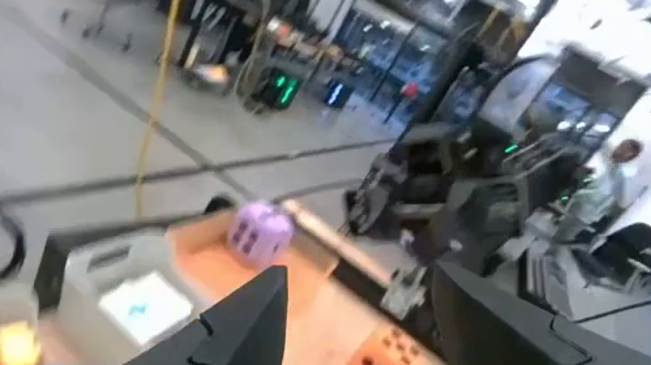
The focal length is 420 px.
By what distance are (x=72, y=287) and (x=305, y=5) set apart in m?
4.711

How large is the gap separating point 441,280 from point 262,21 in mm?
4551

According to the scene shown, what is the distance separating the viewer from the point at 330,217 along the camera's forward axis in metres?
3.180

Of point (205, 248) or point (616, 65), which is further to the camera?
point (616, 65)

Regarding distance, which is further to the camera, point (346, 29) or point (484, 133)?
point (346, 29)

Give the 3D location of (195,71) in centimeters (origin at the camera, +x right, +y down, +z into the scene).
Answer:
(-129.1, -109.7, 420.1)

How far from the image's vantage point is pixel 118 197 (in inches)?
83.13

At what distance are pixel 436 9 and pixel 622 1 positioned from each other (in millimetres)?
1686

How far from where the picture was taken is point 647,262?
3.886 m

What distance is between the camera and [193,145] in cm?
308.9

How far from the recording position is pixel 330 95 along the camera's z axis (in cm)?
522.1

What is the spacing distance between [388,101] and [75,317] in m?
4.900

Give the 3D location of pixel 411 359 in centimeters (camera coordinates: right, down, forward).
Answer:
(11.4, 23.5, 54.9)

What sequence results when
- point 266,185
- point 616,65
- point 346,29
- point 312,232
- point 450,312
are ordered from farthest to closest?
point 346,29 > point 616,65 > point 266,185 > point 312,232 > point 450,312

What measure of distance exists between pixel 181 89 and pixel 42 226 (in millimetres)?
2589

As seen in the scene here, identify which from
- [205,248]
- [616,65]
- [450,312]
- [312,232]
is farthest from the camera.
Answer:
[616,65]

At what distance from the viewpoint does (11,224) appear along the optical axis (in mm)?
1340

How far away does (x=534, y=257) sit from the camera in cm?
125.6

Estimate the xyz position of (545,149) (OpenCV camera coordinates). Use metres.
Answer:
(0.316, -0.047, 0.613)

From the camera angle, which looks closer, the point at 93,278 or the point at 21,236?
the point at 93,278

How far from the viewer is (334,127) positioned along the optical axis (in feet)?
17.738

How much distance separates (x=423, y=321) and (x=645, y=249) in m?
4.187

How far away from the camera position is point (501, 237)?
1.329 ft
